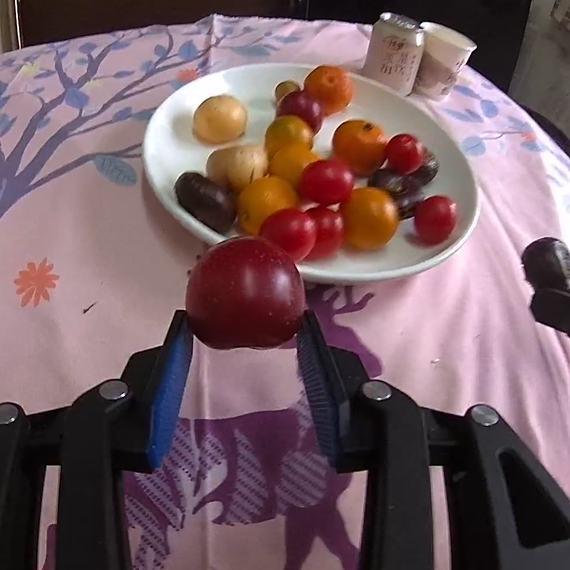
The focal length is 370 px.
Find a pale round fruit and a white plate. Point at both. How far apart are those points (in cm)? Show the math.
Pale round fruit: at (220, 119), depth ≈ 27.3 cm
White plate: at (170, 149), depth ≈ 26.3 cm
Offset across the image ≈ 4.4 cm
Depth offset = 27.3 - 26.3 = 1.0 cm
Total distance = √(offset across the image² + depth offset²) = √(4.4² + 1.0²) = 4.5 cm
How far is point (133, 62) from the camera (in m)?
0.40
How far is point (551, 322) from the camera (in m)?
0.13
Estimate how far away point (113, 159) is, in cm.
27.9
